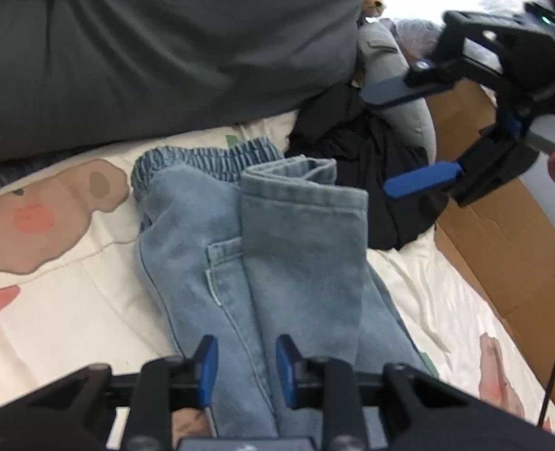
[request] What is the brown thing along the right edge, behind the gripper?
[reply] Cardboard, likely a box
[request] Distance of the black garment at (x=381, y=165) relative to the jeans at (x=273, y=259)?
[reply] That's roughly 298 millimetres.
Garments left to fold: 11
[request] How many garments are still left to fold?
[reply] There are 11 garments left to fold.
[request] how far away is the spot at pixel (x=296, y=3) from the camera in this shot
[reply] Maybe 366 millimetres.
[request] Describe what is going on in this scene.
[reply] A pair of faded blue denim trousers with an elastic waist lies partly folded on a cream cloth with brown animal-like patterns. Black grippers with blue fingertips reach in from the bottom and the upper right. Behind the trousers are a big dark grey cushion-like item, some black fabric and brown cardboard.
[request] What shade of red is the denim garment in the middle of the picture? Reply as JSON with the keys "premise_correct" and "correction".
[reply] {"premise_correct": false, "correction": "The denim garment is not red; it is a faded blue."}
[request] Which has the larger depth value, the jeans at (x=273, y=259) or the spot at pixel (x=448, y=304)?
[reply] The spot at pixel (x=448, y=304), it's more distant.
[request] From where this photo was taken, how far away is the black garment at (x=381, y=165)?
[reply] 496 millimetres or so.
